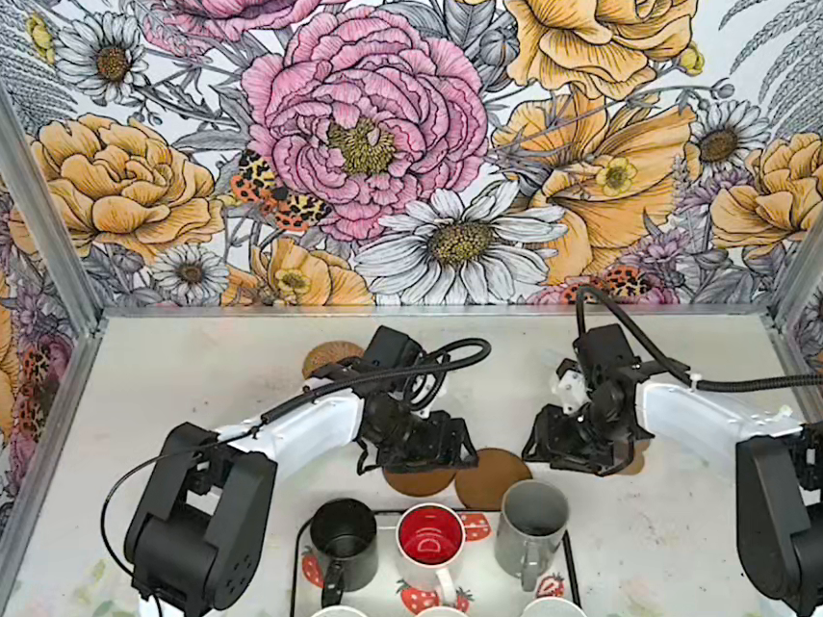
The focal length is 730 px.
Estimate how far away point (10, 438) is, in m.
1.046
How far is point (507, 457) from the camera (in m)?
1.048
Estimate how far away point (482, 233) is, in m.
1.174
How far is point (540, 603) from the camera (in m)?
0.805
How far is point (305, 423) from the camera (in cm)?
66.8
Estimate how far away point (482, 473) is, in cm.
103.3
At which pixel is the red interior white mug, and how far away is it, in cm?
(429, 537), 94.9 cm
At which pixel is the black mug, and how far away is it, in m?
(344, 533), 0.933 m
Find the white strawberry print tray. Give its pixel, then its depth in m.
(493, 597), 0.929 m
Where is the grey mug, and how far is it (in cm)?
(527, 536), 84.1 cm
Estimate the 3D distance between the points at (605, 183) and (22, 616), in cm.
99.2
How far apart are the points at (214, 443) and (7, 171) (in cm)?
69.8
